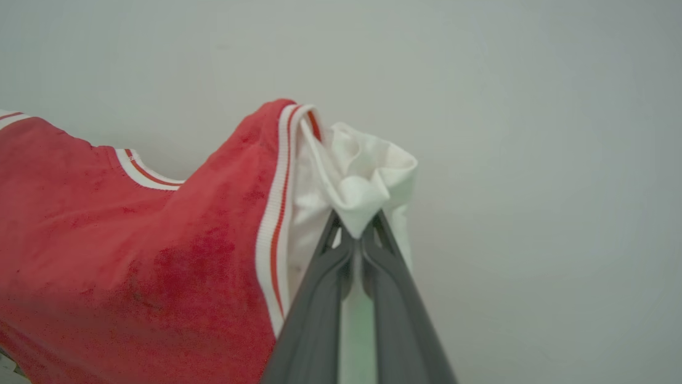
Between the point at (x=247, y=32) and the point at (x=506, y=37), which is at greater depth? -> The point at (x=247, y=32).
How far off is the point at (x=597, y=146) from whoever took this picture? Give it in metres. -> 0.23 m.
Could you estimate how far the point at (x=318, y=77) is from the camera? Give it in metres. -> 0.26 m.
